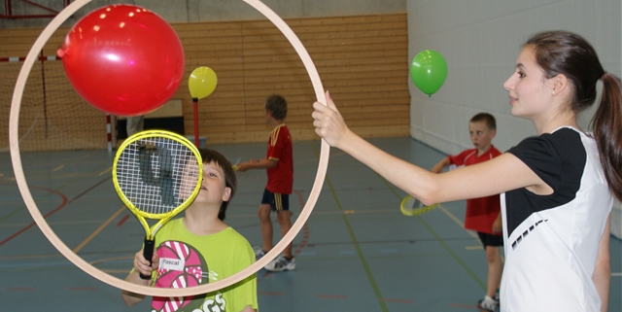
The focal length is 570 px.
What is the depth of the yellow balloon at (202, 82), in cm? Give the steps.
Opposite edges: (202, 66), (202, 98)
Actual span ≈ 26.3 cm
Span in the image = 98 - 66 = 32 px
Distance = focal length × actual span / span in the image = 570 × 26.3 / 32 = 468.5 cm
